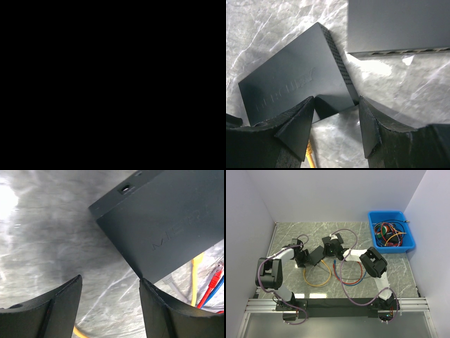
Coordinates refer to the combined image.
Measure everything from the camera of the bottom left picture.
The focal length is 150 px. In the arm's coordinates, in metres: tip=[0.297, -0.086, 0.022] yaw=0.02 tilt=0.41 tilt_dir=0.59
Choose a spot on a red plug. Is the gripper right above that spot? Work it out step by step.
Red plug: pixel (213, 282)
Going straight down, the gripper lands at: (105, 270)
Error right in the picture ≈ 0.173 m
Error up in the picture ≈ -0.064 m
Picture right, in the arm's axes = (cos(yaw), sin(yaw)) = (cos(0.02), sin(0.02)) = (1.000, 0.020)
Picture up, in the arm's axes = (-sin(yaw), cos(yaw)) = (-0.020, 1.000)
Move = error right × picture right + error up × picture up = 0.173 × (1.000, 0.020) + (-0.064) × (-0.020, 1.000) = (0.174, -0.061) m
New position = tip + move = (0.297, -0.086) + (0.174, -0.061) = (0.471, -0.147) m
Distance to move = √(0.174² + (-0.061)²) = 0.184 m
Lined up (within 0.02 m)? 0.184 ≥ 0.02, so no
